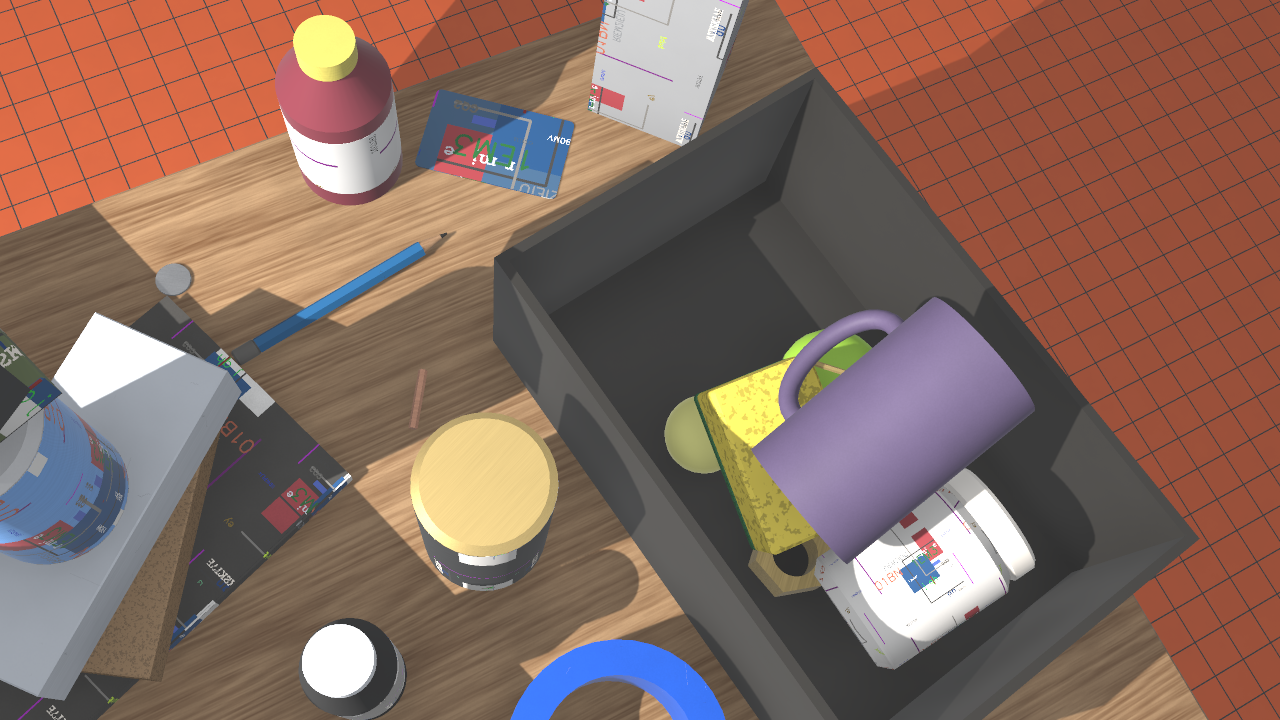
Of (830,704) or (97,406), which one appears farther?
(830,704)

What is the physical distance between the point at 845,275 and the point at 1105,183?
122.6 cm

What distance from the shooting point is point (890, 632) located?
58.0 centimetres

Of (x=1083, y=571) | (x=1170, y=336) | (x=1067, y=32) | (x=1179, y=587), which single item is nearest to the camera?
(x=1083, y=571)

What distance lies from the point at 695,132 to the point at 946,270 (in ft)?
0.601

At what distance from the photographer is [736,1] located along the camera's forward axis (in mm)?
592

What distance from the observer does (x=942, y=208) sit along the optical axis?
1730 mm

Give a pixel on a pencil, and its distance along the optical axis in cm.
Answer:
(333, 300), 66.9 cm

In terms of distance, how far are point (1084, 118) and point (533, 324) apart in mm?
1471

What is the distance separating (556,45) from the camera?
748 millimetres

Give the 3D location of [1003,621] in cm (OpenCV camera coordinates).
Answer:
(20.2, 14.5, 66.3)

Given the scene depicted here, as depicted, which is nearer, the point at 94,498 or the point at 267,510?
the point at 94,498

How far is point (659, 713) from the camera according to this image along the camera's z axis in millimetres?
628

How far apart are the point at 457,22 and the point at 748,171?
1153 millimetres

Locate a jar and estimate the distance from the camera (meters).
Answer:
(928, 571), 0.579 meters

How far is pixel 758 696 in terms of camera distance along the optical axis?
0.604 metres

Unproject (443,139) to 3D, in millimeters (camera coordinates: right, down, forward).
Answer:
(-118, -132, 717)

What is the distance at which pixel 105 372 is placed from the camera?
57.9 centimetres

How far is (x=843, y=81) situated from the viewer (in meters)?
1.778
